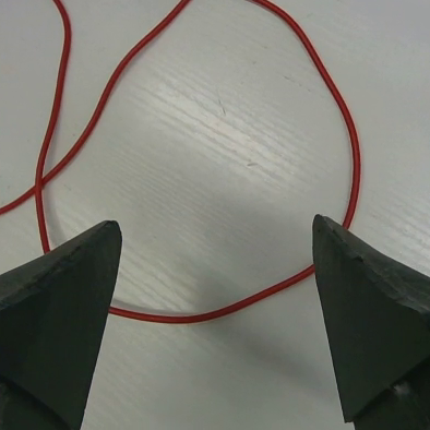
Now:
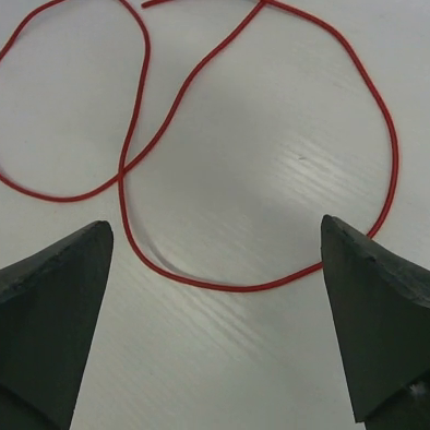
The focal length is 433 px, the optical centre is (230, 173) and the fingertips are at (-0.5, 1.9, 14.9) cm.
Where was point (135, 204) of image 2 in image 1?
[57, 222]
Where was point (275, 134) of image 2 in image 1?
[220, 137]
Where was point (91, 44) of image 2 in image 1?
out of view
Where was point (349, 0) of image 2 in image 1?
out of view
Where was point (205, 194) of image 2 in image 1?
[140, 209]
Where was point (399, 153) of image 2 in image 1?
[361, 157]
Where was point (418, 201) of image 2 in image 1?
[383, 213]
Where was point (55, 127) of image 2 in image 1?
out of view
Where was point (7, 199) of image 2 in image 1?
out of view
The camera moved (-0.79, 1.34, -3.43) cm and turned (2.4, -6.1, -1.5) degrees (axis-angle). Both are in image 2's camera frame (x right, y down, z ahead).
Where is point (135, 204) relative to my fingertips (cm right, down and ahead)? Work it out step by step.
Same point in image 1: (57, 222)
Lens distortion: small
Corrected for the turn = (57, 222) rotated by (-2.4, 6.1, 1.5) degrees = (106, 235)
Disparity in y = 235 − 204 = 31 px
Pixels from centre = 235 − 173 = 62 px
Depth = (focal length × move down − pixels from centre × move ahead) ÷ disparity = (433 × 1.34 − 62 × (-3.43)) ÷ 31 = (580.22 − (-212.66)) ÷ 31 = 792.88 ÷ 31 = 25.6 cm
Right of the camera = (x − centre x) × depth ÷ focal length = (135 − 230) × 25.6 ÷ 433 = -5.6 cm
Down from the camera = (y − centre y) × depth ÷ focal length = (204 − 173) × 25.6 ÷ 433 = 1.8 cm
From the fingertips = (right, down, depth) − fingertips = (-5.6, 1.8, 25.6) − (-0.5, 1.9, 14.9) = (-5.1, -0.1, 10.7) cm
Between the fingers? no
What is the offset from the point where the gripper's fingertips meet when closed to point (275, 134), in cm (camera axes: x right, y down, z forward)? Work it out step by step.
Same point in image 1: (220, 137)
Lens distortion: small
Corrected for the turn = (220, 137) rotated by (-2.4, 6.1, 1.5) degrees = (267, 155)
Disparity in y = 155 − 134 = 21 px
Pixels from centre = 155 − 173 = -18 px
Depth = (focal length × move down − pixels from centre × move ahead) ÷ disparity = (433 × 1.34 − (-18) × (-3.43)) ÷ 21 = (580.22 − 61.74) ÷ 21 = 518.48 ÷ 21 = 24.7 cm
Right of the camera = (x − centre x) × depth ÷ focal length = (275 − 230) × 24.7 ÷ 433 = 2.6 cm
Down from the camera = (y − centre y) × depth ÷ focal length = (134 − 173) × 24.7 ÷ 433 = -2.2 cm
From the fingertips = (right, down, depth) − fingertips = (2.6, -2.2, 24.7) − (-0.5, 1.9, 14.9) = (3.1, -4.1, 9.8) cm
Between the fingers? no
